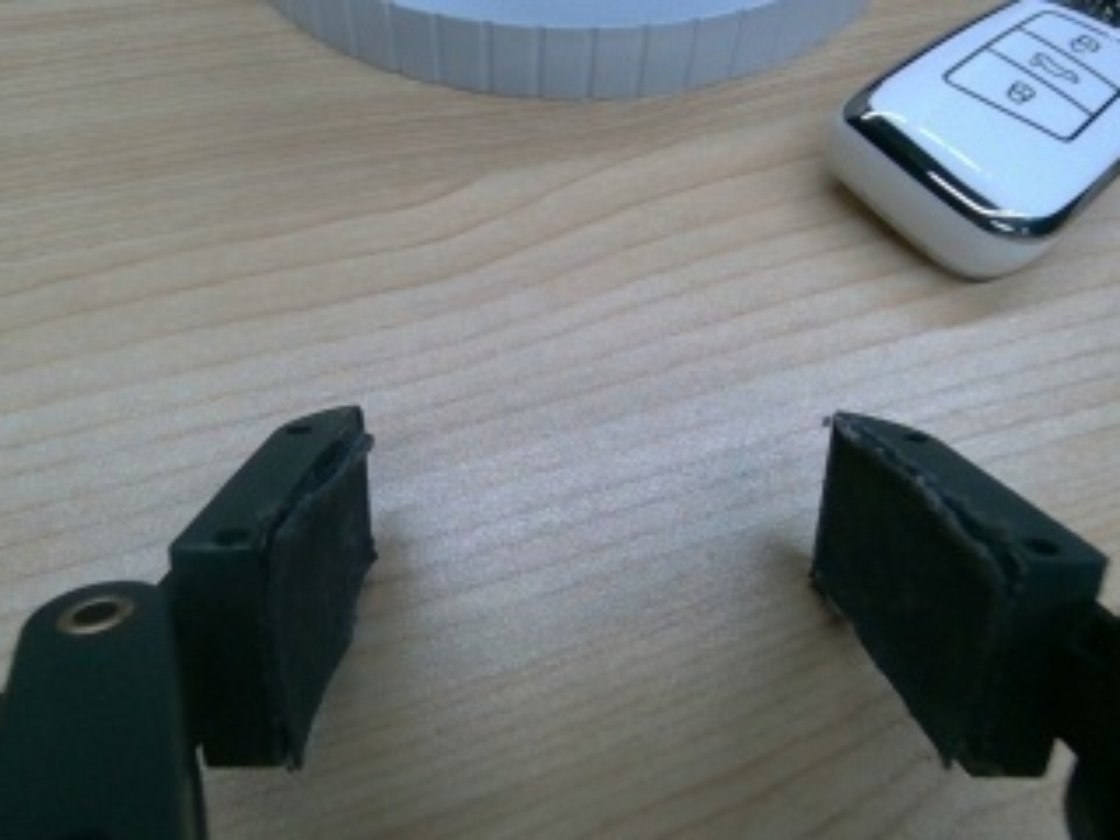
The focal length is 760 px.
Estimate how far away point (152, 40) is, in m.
0.166
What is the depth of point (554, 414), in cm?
11.9
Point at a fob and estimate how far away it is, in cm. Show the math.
Location: (1016, 120)
Edges: (937, 43), (1091, 197)
Apparent span = sqrt((1091 - 937)^2 + (197 - 43)^2) = 218 px
Physical span: about 3.8 cm
Distance from the camera = focal length * physical span / apparent span = 760 * 3.8 / 218 = 13.2 cm
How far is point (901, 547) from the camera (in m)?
0.076
